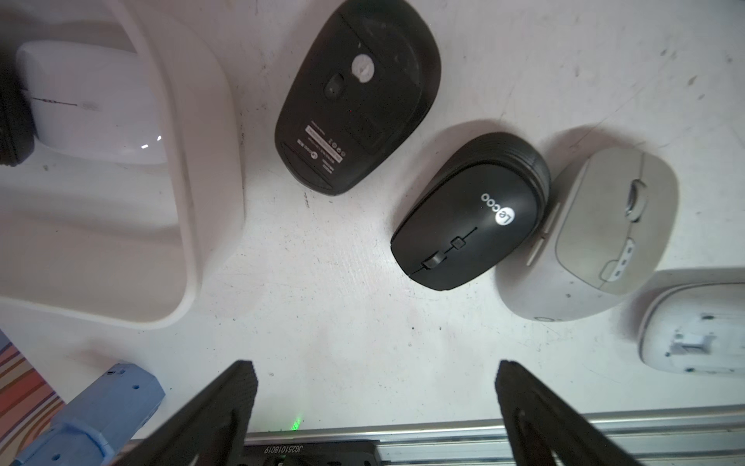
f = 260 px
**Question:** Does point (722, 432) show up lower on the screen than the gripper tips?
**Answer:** yes

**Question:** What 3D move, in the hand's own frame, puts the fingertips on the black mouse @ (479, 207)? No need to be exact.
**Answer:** 5 centimetres to the right / 4 centimetres up / 6 centimetres forward

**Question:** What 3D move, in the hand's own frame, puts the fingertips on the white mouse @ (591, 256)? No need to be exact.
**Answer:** 11 centimetres to the right / 2 centimetres up / 5 centimetres forward

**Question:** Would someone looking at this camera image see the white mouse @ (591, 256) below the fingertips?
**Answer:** no

